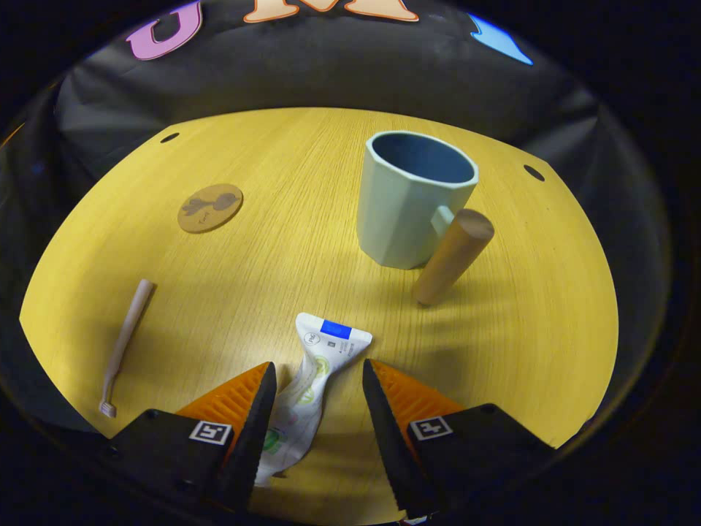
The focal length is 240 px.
(1) what's the real distance the cup seen at column 412, row 197 to the coaster seen at column 209, row 208
Give it in millimetres.
Solution: Somewhere around 229 millimeters.
(2) I need to know if the toothpaste seen at column 317, row 365 is closer than 200 millimeters to the camera. Reply YES or NO.
Solution: YES
(3) Is the coaster seen at column 209, row 208 farther from the camera than the cup seen at column 412, row 197? Reply YES or NO.
Solution: YES
